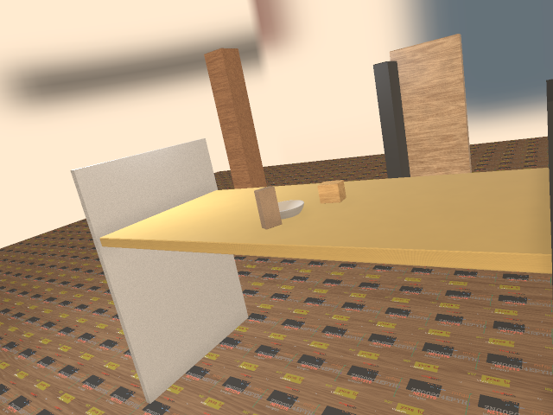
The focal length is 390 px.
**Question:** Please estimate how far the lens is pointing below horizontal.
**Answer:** about 14°

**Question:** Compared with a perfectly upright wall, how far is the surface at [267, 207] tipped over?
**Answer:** about 0°

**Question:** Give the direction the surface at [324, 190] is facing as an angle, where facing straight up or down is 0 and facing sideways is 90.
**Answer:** about 90°

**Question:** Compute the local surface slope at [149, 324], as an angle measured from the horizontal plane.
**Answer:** about 90°

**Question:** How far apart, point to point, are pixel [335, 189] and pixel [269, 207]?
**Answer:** about 0.208 m

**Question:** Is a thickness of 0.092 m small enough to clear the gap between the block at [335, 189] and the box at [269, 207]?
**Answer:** yes

